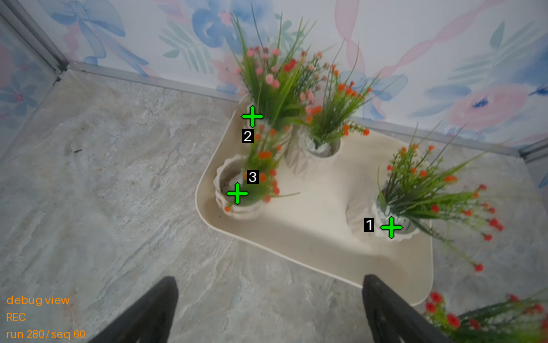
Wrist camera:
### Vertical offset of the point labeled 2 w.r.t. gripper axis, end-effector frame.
21 millimeters up

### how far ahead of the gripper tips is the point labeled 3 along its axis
174 millimeters

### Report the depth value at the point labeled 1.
309 millimeters

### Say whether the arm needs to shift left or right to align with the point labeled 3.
Left

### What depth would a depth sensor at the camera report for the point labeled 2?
335 millimeters

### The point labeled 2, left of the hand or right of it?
Left

